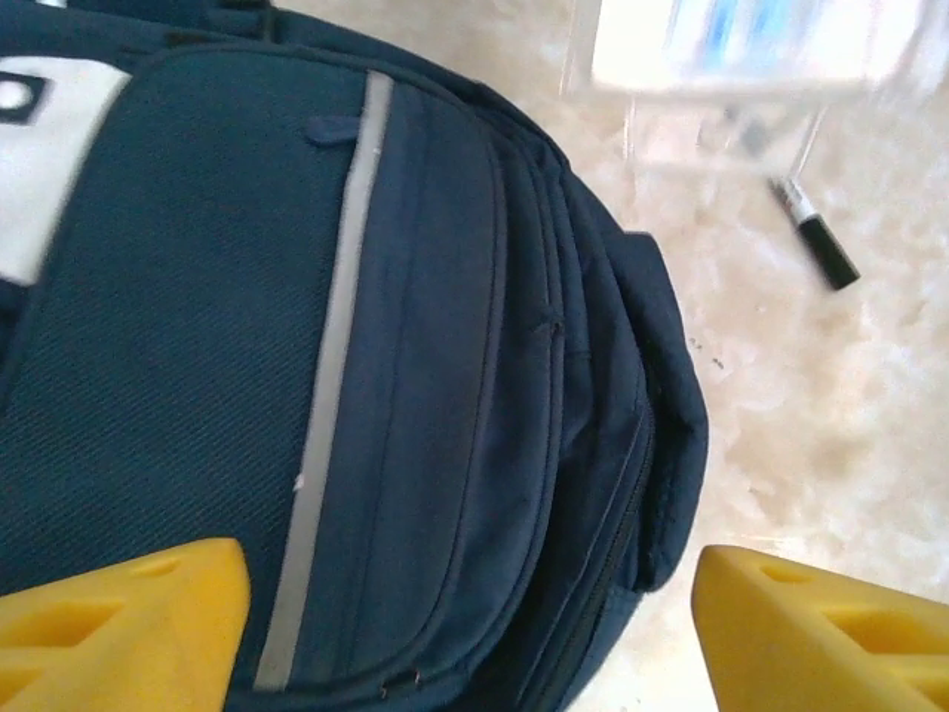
In the photo, the backpack @ (193, 371) is found to the left of the gripper.
To be level with the backpack @ (193, 371), the gripper must still advance 4.3in.
